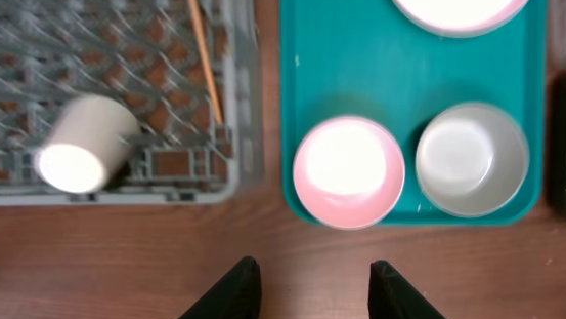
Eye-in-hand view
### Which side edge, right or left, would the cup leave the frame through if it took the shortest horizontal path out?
left

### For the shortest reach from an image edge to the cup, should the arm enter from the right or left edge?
left

